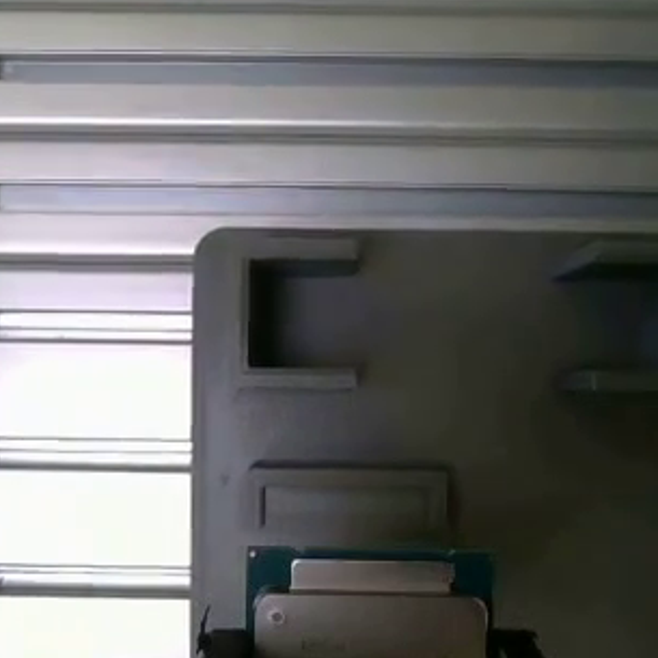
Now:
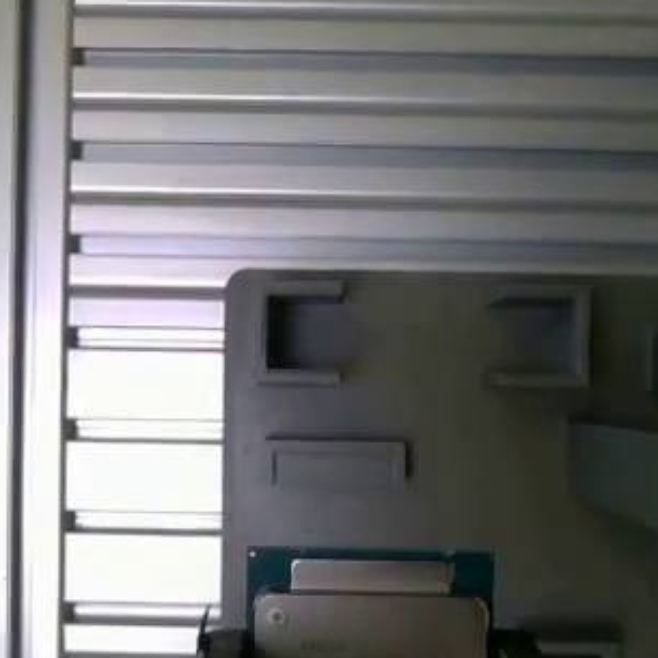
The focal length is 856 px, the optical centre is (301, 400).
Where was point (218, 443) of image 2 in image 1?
[186, 471]
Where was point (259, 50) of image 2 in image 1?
out of view
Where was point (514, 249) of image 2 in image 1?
[595, 200]
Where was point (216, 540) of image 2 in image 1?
[184, 602]
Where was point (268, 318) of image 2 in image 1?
[251, 295]
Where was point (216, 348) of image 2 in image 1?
[182, 339]
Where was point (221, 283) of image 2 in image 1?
[188, 249]
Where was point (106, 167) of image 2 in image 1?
[30, 89]
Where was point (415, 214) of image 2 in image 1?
[457, 153]
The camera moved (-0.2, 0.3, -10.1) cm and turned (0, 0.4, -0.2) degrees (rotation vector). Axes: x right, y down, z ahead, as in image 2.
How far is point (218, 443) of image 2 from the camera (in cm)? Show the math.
In image 1: (186, 471)
Lens distortion: small
Corrected for the turn = (186, 471) rotated by (0, -0.4, 0.2) degrees = (180, 471)
Parallax in x = 180 − 218 = -38 px
Pixels from centre = 180 − 301 = -121 px
Depth = (focal length × move right − pixels from centre × move ahead) / parallax = (856 × (-0.2) − (-121) × (-10.1)) / (-38) = (-171.2 − 1222.1) / (-38) = -1393.3 / (-38) = 36.7 cm
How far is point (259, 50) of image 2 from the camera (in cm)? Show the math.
In image 1: out of view, so can't triangulate
Depth ≈ 36.2 cm
